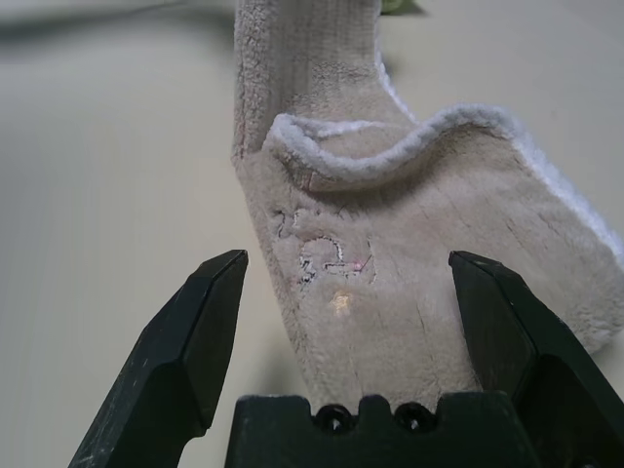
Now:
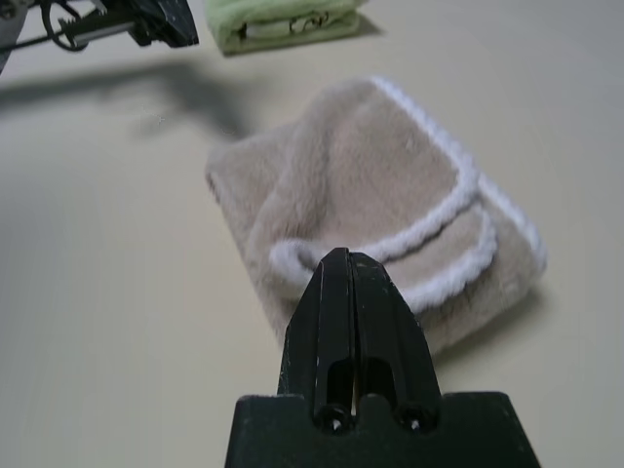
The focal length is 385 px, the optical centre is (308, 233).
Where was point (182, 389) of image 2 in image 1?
[213, 451]
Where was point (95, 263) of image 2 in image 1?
[104, 265]
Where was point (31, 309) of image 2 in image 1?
[21, 318]
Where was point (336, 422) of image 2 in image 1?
on the gripper
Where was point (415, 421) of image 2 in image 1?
on the gripper
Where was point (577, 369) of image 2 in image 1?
out of view
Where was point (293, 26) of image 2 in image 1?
out of view
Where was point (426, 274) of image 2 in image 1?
hidden
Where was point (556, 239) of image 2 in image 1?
out of view
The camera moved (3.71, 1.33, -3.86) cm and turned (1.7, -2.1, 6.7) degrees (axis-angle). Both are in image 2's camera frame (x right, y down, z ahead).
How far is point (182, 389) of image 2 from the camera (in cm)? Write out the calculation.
In image 1: (213, 451)
Lens distortion: small
Corrected for the turn = (213, 451) rotated by (-1.7, 2.1, -6.7) degrees = (253, 474)
Disparity in y = 474 - 389 = 85 px
Pixels from centre = 474 - 233 = 241 px
Depth = (focal length · move down - pixels from centre · move ahead) / disparity = (385 · 1.33 - 241 · (-3.86)) / 85 = (512.05 - (-930.26)) / 85 = 1442.31 / 85 = 17.0 cm
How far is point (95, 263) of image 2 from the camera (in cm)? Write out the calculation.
In image 1: (104, 265)
Lens distortion: small
Corrected for the turn = (104, 265) rotated by (-1.7, 2.1, -6.7) degrees = (127, 298)
Disparity in y = 298 - 263 = 35 px
Pixels from centre = 298 - 233 = 65 px
Depth = (focal length · move down - pixels from centre · move ahead) / disparity = (385 · 1.33 - 65 · (-3.86)) / 35 = (512.05 - (-250.9)) / 35 = 762.95 / 35 = 21.8 cm
